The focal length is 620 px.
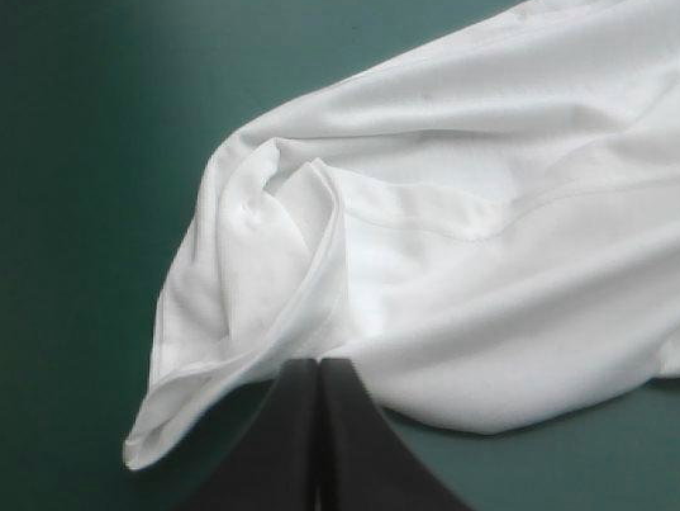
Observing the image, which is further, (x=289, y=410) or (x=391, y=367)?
(x=391, y=367)

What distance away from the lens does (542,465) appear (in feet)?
0.66

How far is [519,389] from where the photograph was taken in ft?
0.68

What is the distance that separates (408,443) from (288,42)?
191 millimetres

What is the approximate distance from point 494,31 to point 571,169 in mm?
89

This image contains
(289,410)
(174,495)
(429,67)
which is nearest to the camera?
(289,410)

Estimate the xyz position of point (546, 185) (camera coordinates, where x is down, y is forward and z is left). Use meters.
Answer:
(-0.027, 0.245, -0.079)

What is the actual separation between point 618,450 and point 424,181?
11.5 cm

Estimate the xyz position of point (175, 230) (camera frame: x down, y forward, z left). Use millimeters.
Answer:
(-10, 241, 64)

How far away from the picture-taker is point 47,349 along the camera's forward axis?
21.5 centimetres

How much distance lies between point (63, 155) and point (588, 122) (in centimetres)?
21.6

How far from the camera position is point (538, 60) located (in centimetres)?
27.6

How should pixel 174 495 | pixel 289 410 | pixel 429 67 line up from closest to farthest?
pixel 289 410 < pixel 174 495 < pixel 429 67

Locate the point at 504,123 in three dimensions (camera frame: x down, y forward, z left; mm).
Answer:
(-54, 259, -67)

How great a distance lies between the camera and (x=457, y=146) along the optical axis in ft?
0.85

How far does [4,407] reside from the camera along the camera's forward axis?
0.20 meters

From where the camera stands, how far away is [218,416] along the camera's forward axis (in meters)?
0.21

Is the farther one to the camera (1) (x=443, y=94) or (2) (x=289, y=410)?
(1) (x=443, y=94)

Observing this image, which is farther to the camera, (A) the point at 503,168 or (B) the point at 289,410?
(A) the point at 503,168

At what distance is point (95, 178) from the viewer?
0.25 m

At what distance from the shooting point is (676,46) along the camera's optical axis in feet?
0.93

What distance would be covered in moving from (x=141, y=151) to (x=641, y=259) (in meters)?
0.20

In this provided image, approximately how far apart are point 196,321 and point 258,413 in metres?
0.13
